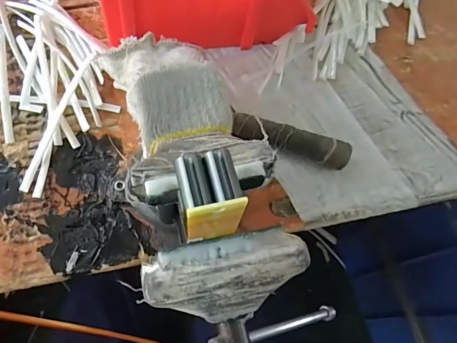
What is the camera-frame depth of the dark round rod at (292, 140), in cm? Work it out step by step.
Edge pixels: (233, 124), (349, 158)
Physical size across the line of sight ~ 12.7 cm
Size in pixels = sqrt((349 - 233)**2 + (158 - 124)**2) = 121 px
Focal length ~ 370 px
Distance = focal length * physical size / size in pixels = 370 * 12.7 / 121 = 38.8 cm
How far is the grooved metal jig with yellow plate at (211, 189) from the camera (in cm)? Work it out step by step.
Edge pixels: (206, 151), (221, 237)
Physical size across the line of sight ~ 5.1 cm
Size in pixels = sqrt((221 - 206)**2 + (237 - 151)**2) = 87 px
Distance = focal length * physical size / size in pixels = 370 * 5.1 / 87 = 21.7 cm
